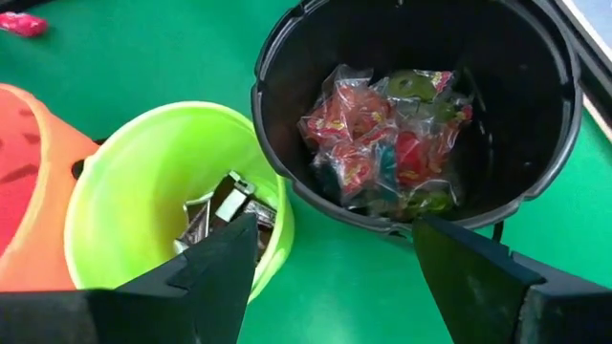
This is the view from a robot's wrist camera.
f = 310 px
Would the lime green bucket at pixel column 163, row 161 mostly fit inside a crop of the image's left half?
yes
If the image were mirrored left to right before planning, on which side, left or right, would the black bucket at pixel column 500, row 37 appear?
left
